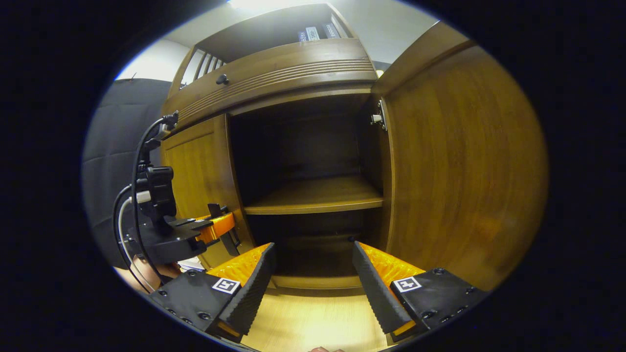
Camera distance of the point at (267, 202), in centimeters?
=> ~30.8 centimeters
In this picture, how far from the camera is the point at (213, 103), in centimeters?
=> ~23.4 centimeters
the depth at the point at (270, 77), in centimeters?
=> ~21.3 centimeters
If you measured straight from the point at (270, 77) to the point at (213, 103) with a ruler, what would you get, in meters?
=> ~0.131 meters
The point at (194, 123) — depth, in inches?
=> ~10.0 inches
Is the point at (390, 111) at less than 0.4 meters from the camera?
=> yes
